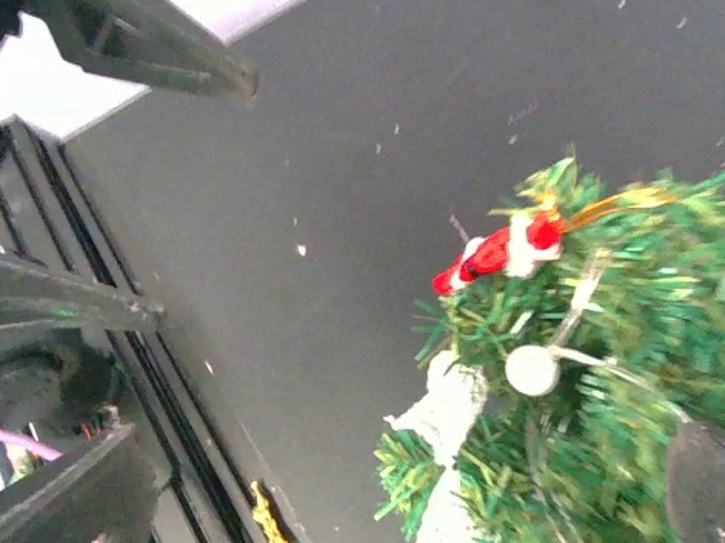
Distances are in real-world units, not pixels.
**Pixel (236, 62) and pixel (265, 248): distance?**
Around 0.317 meters.

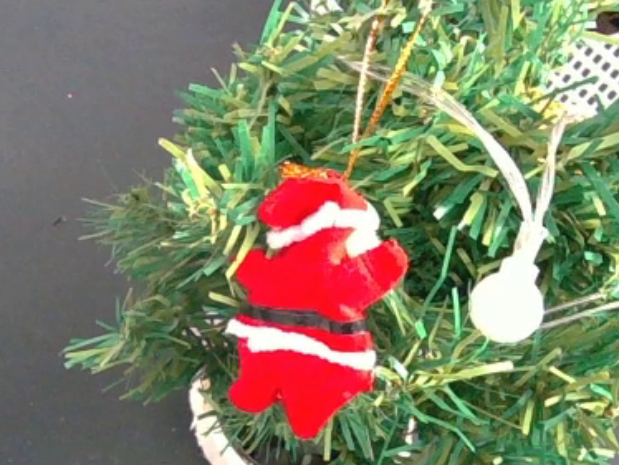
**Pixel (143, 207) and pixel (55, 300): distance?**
Around 0.194 meters.

